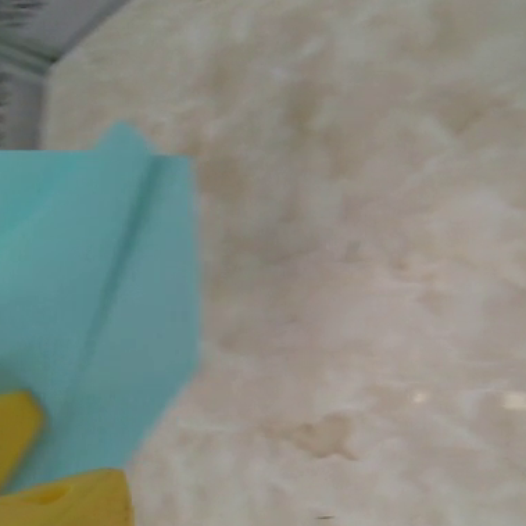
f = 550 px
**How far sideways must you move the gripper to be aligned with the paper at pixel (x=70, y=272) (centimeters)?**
10.4 left

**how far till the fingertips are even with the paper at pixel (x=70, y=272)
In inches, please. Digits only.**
4.7

